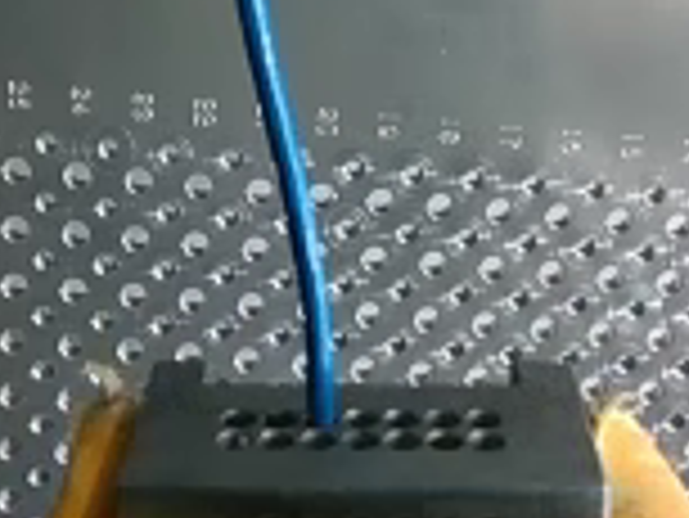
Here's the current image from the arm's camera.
Measured from the camera, the surface at (556, 182) is 44.6cm away.
Measured from the camera, the surface at (475, 259) is 45.4cm away.
Measured from the camera, the surface at (330, 231) is 45.1cm away.
Measured from the camera, the surface at (601, 92) is 43.8cm away.
Measured from the camera, the surface at (479, 268) is 45.6cm away.
Measured from the camera, the surface at (2, 245) is 45.1cm away.
